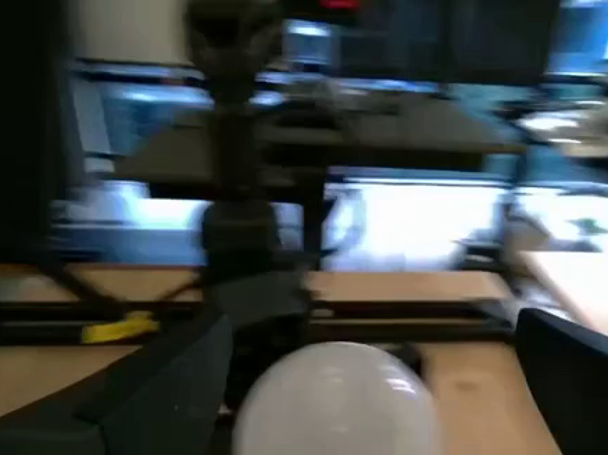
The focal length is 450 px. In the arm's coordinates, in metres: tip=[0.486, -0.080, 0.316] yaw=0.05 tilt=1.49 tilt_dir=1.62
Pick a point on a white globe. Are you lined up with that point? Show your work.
White globe: pixel (336, 437)
Where the gripper would land, going straight down: (368, 401)
Gap right in the image ~ -0.008 m
Gap up in the image ~ -0.007 m
Image right, in the arm's axes = (cos(yaw), sin(yaw)) = (cos(0.05), sin(0.05)) = (0.999, 0.050)
Image up, in the arm's axes = (-sin(yaw), cos(yaw)) = (-0.050, 0.999)
Move = gap right * image right + gap up * image up = -0.008 * (0.999, 0.050) + (-0.007) * (-0.050, 0.999) = (-0.008, -0.007) m
Goal = tip + move = (0.486, -0.080) + (-0.008, -0.007) = (0.478, -0.087) m
Distance to move = sqrt((-0.008)**2 + (-0.007)**2) = 0.011 m
Lined up (within 0.02 m)? 0.011 < 0.02, so yes
